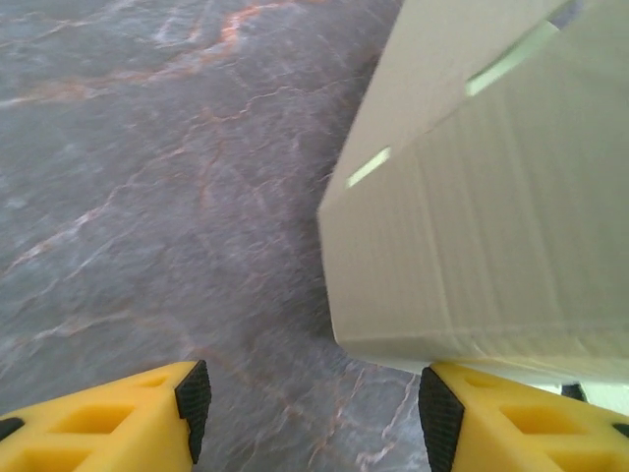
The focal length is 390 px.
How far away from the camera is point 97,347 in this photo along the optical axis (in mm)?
110

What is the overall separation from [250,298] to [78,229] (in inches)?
2.29

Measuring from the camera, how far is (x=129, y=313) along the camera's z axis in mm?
116

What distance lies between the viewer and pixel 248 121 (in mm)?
159

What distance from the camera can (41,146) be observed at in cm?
12.6

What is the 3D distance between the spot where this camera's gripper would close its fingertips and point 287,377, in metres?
0.034

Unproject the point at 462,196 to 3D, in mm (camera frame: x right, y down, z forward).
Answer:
(28, -7, 70)

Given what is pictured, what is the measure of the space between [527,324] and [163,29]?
0.173 meters

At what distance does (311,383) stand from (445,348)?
0.061m

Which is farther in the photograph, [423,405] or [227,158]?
[227,158]

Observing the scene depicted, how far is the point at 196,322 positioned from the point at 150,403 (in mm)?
54

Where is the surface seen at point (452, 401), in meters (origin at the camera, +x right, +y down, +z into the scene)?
(0.027, 0.031, 0.073)

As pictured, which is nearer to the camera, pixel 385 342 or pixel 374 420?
pixel 385 342

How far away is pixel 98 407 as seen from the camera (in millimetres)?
70

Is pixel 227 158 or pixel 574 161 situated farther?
pixel 227 158

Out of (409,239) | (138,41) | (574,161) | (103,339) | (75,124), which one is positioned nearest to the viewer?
(574,161)

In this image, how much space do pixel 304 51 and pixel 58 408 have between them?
17.4 centimetres

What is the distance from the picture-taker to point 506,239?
0.063 metres

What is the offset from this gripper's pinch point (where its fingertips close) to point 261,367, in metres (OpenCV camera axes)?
(-0.016, 0.007, 0.030)

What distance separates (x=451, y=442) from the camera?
7.4 centimetres

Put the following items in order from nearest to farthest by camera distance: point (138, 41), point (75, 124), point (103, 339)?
point (103, 339) → point (75, 124) → point (138, 41)

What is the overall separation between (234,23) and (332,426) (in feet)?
0.570

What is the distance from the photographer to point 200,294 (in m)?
0.125

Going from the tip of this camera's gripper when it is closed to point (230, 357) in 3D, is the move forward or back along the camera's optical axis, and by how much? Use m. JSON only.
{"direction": "forward", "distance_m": 0.028}

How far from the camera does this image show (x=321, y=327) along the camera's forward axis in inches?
5.32

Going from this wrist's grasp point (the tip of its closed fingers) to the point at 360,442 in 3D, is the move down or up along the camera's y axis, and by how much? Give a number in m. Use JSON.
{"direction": "down", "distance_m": 0.032}

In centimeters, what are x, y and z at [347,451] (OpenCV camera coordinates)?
(1.2, 6.8, 12.2)
